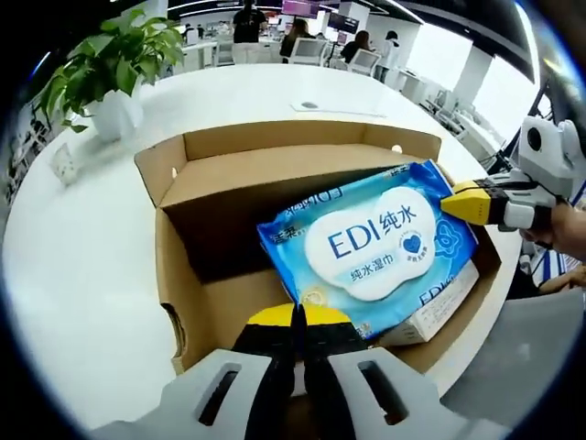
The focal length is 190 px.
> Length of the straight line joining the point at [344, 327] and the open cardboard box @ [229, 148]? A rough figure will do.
around 245 millimetres
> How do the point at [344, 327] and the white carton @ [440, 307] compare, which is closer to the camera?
the point at [344, 327]
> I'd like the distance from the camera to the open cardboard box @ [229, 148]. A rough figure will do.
around 238 millimetres
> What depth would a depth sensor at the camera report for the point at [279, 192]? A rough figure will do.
around 135 millimetres
